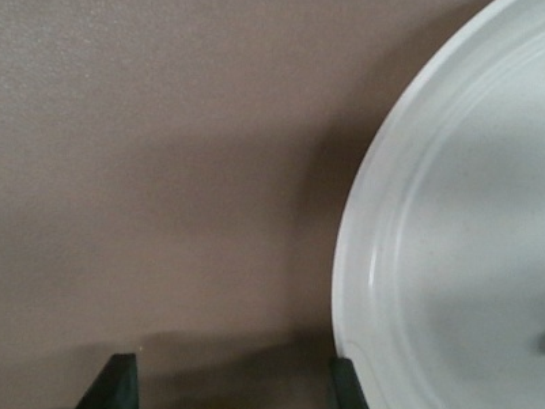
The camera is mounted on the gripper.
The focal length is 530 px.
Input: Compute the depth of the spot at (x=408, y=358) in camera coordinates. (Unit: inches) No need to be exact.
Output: Looks like 7 in.
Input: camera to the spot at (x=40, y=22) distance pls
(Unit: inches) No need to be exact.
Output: About 6 in from the camera.
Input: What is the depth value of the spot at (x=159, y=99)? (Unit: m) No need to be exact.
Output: That's 0.16 m.
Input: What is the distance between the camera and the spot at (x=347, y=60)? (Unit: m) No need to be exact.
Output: Roughly 0.16 m from the viewpoint.
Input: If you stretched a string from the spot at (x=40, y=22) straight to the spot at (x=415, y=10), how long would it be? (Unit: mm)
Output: About 112 mm, straight-line.
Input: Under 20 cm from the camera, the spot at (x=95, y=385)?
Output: Yes.
